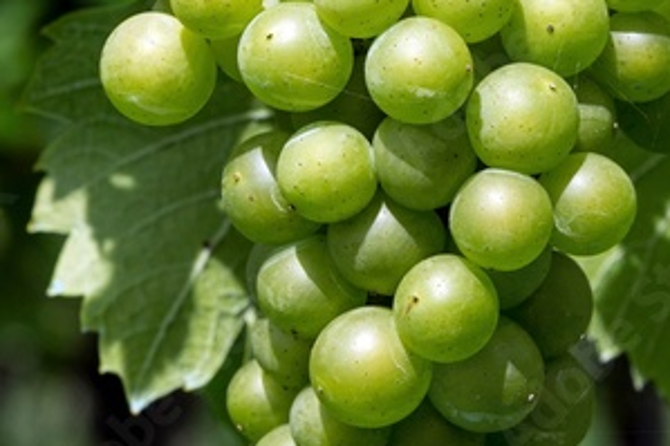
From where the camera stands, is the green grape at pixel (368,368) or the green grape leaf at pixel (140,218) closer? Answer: The green grape
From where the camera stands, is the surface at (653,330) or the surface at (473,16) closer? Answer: The surface at (473,16)
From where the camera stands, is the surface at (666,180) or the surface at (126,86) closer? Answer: The surface at (126,86)
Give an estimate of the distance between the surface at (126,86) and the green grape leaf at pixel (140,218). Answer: About 97mm
